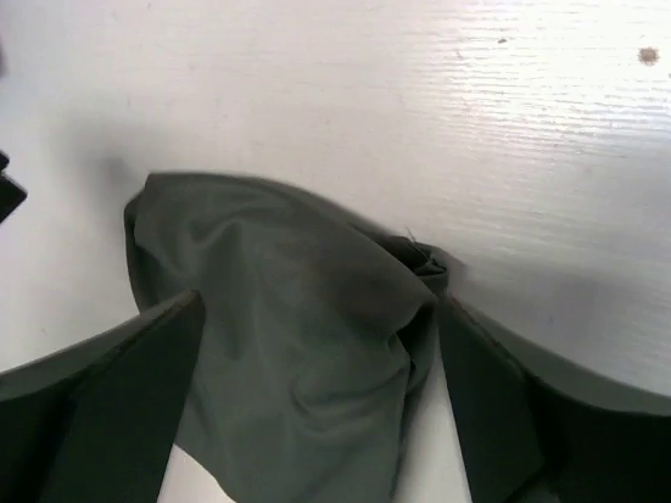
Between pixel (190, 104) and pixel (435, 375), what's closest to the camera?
Pixel (435, 375), it seems.

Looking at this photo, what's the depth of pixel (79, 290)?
Its depth is about 422mm.

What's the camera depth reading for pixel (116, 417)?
Somewhere near 90mm.

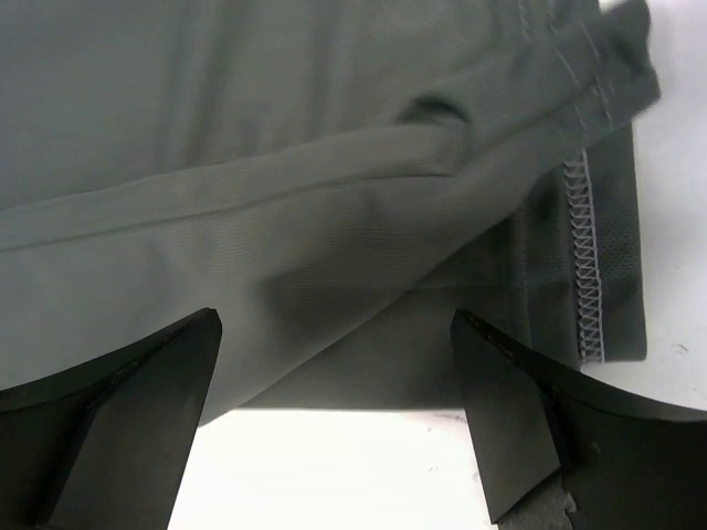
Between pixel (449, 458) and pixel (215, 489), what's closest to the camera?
Pixel (449, 458), it seems.

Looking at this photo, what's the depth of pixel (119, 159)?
Its depth is about 166mm.

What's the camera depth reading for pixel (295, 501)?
Somewhere near 250mm.

